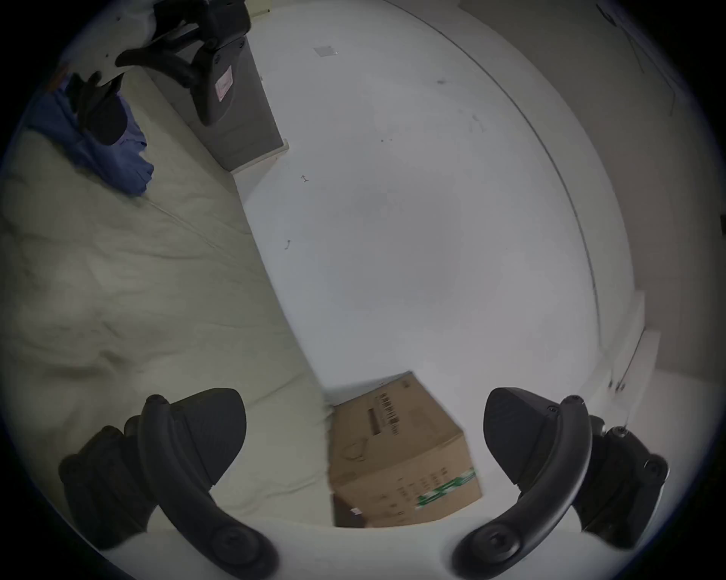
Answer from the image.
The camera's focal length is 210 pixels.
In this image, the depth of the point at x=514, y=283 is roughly 125.3 cm.
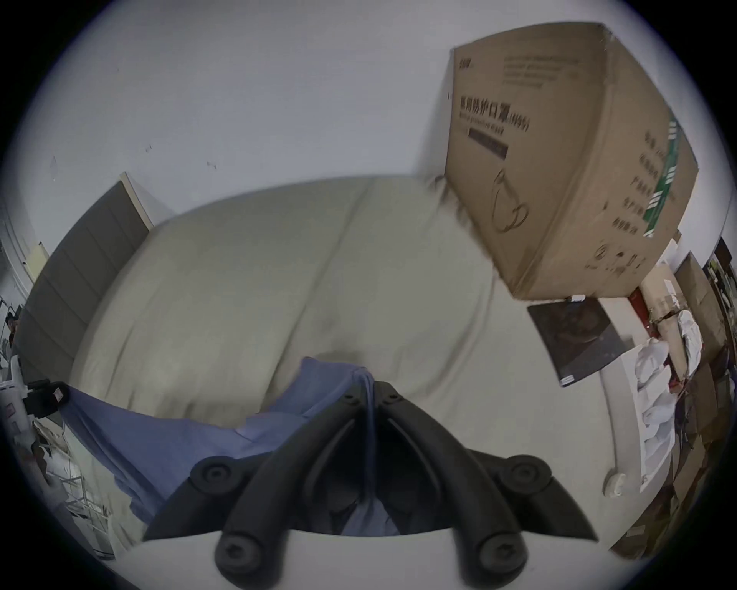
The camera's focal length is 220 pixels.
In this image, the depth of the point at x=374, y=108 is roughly 55.8 cm.
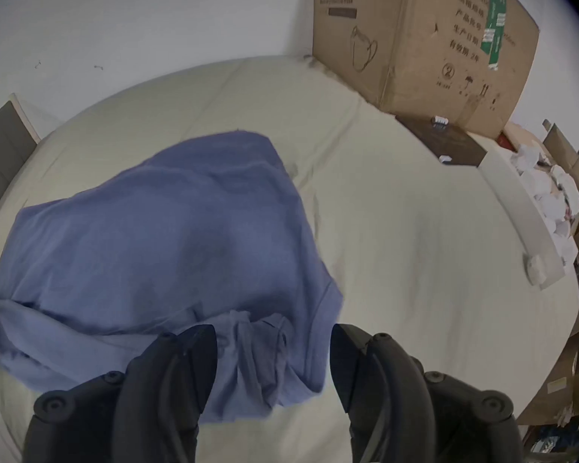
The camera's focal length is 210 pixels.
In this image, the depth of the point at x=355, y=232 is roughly 22.2 cm.
